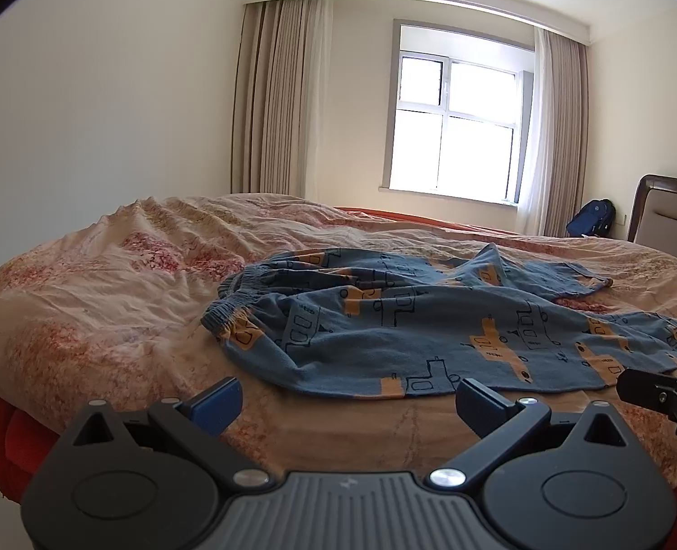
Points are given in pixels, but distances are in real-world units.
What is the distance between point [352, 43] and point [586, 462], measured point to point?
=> 3.17m
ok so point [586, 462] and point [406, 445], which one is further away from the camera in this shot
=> point [406, 445]
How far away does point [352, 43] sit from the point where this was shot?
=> 2.43m
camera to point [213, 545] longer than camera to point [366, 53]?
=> no
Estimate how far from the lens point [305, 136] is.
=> 2.58m
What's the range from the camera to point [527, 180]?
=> 2.56m
